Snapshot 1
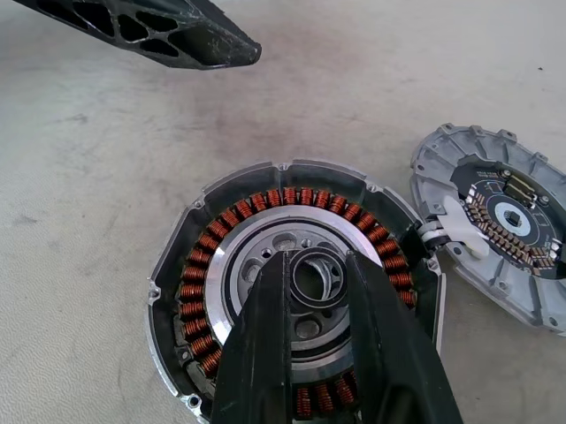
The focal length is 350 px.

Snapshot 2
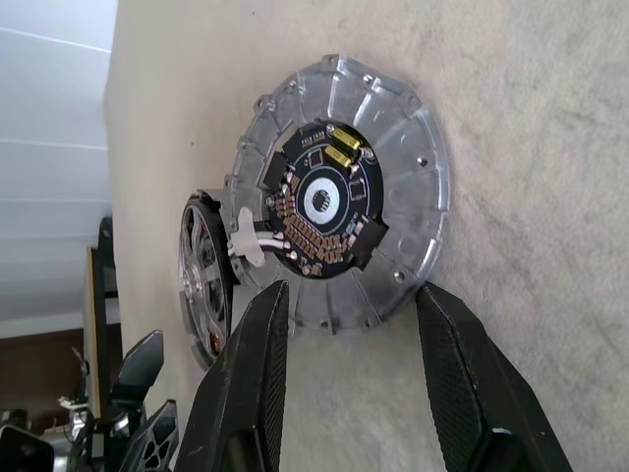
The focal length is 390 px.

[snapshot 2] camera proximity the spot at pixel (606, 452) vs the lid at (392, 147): the spot at pixel (606, 452)
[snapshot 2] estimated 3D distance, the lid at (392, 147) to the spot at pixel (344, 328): 5.7 cm
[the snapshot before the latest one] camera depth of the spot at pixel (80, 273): 13.2 cm
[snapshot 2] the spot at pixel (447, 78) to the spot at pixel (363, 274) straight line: 6.0 cm
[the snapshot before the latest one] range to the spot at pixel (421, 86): 19.0 cm
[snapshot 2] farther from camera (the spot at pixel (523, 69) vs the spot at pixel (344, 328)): the spot at pixel (344, 328)
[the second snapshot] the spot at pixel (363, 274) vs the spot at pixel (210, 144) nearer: the spot at pixel (363, 274)
